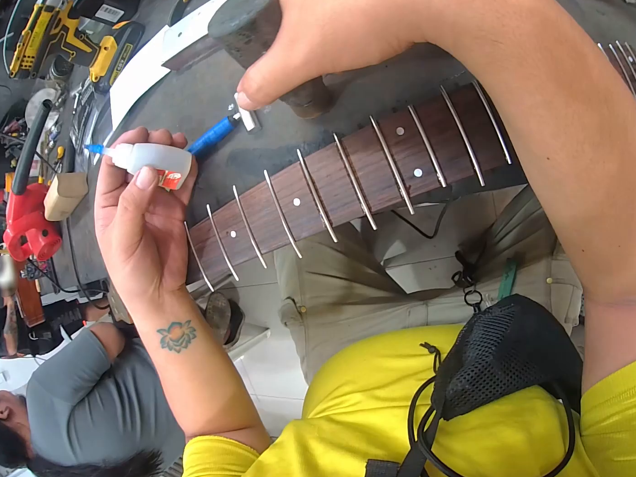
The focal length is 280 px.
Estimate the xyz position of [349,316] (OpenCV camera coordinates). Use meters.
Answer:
(0.047, 0.122, 0.426)

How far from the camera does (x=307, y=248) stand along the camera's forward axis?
0.46m

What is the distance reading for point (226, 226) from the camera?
8.84 inches

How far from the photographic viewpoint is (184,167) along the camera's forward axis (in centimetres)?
19.0

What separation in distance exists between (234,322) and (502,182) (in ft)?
3.92

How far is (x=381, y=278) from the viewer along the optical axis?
0.46 metres

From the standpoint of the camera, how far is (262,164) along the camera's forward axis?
0.23 metres

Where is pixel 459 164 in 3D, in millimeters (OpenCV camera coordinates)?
(87, -46, 153)

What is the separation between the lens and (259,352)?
1161 millimetres

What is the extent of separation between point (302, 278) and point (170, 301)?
0.25m

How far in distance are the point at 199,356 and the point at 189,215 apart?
14.4cm

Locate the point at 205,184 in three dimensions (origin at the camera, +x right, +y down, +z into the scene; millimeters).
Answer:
(-109, -51, 250)

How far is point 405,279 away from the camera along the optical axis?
934 mm

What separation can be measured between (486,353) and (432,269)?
77.4 cm

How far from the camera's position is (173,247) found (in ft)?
0.74

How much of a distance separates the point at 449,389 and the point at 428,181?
15.9cm

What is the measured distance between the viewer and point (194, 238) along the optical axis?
0.24 meters
